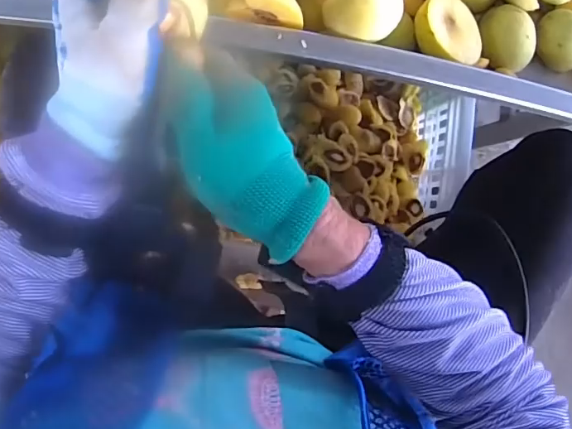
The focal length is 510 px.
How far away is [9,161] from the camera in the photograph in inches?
9.90

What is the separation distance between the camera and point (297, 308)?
435 mm

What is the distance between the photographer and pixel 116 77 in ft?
0.784

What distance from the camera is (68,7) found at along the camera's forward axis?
231mm

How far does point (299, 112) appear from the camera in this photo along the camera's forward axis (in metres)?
0.614

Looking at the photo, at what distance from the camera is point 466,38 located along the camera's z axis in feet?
1.282

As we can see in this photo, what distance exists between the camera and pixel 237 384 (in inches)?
10.83

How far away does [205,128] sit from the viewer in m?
0.251

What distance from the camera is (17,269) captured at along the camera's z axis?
0.876 feet
